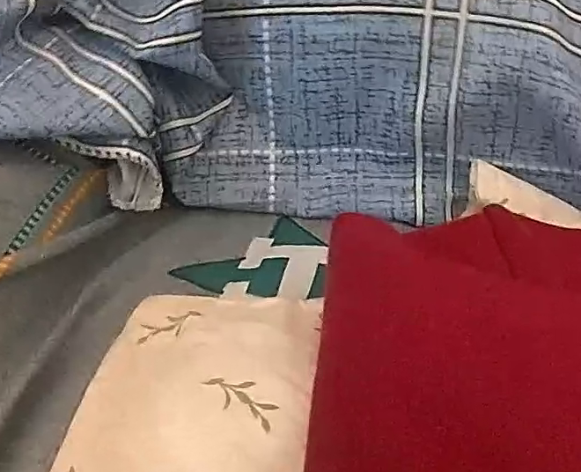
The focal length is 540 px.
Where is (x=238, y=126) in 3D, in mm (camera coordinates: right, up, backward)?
(-26, 53, -257)

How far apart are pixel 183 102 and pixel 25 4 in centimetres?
8.8

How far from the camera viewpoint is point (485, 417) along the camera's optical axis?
4.45 inches

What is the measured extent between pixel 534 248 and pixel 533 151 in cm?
5.7

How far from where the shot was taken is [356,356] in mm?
135

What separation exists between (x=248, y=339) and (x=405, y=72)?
130 millimetres

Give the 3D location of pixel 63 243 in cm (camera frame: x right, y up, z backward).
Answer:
(-8.7, 0.1, -19.7)

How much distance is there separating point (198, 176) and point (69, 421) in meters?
0.14

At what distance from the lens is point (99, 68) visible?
0.21 metres

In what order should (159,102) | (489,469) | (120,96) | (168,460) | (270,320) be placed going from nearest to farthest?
(489,469) < (168,460) < (270,320) < (120,96) < (159,102)

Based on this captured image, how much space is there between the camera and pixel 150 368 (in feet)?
0.55

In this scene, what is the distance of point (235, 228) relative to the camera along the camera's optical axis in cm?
25.0

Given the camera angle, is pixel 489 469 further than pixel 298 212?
No

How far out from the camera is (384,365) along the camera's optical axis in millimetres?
130

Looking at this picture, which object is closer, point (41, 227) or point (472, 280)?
point (472, 280)

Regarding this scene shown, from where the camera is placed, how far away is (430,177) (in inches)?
9.64

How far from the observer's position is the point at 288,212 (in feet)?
0.84

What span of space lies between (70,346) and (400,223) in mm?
153

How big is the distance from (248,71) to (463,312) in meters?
0.16

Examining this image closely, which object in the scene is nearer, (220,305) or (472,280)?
(472,280)

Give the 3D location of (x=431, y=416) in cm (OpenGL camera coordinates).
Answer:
(3.2, -4.1, -11.6)

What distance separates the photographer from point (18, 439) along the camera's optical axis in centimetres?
15.0

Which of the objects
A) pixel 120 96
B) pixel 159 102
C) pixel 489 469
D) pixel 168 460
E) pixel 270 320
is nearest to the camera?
pixel 489 469
